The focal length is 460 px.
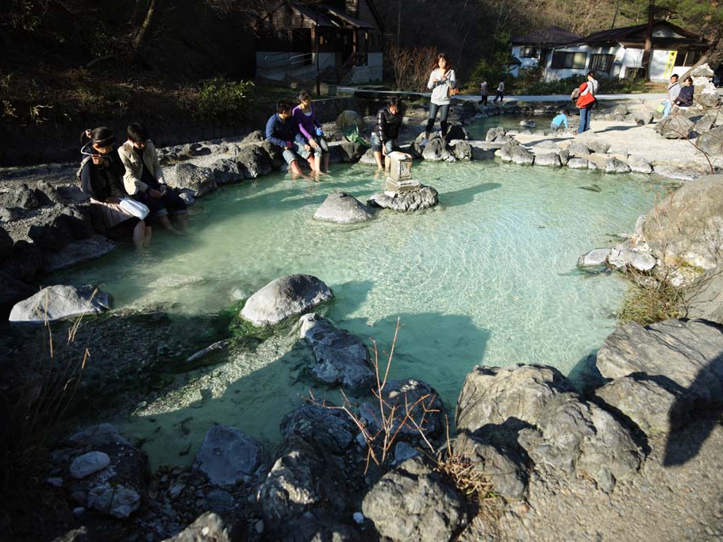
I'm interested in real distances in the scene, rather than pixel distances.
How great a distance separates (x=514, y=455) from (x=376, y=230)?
462 centimetres

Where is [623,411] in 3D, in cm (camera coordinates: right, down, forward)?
(161, 86, 278)

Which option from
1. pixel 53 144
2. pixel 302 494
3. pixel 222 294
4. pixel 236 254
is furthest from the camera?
pixel 53 144

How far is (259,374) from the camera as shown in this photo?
3.87 meters

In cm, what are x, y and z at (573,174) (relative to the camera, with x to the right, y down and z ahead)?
(460, -210, 984)

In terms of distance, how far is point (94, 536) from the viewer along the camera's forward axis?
6.74 ft

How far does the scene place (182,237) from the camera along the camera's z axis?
21.2 ft

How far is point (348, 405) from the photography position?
342 cm

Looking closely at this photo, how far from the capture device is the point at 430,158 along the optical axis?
10811 mm

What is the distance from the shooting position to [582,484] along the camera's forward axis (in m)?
2.49

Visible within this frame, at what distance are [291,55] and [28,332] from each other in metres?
21.9

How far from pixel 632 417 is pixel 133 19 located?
63.3 feet

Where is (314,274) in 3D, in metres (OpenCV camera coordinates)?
(-0.56, 0.04, 5.57)

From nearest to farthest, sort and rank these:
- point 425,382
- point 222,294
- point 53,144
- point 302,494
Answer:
point 302,494 → point 425,382 → point 222,294 → point 53,144

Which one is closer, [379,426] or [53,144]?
[379,426]

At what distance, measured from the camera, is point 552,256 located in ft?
19.7

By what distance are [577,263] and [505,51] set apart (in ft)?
102

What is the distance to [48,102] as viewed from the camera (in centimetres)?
1048

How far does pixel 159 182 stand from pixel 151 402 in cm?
385

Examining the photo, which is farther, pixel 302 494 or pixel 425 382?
pixel 425 382

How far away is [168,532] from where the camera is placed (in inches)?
96.5

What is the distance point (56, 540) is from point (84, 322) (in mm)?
2970

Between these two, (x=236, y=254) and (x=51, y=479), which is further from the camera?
(x=236, y=254)
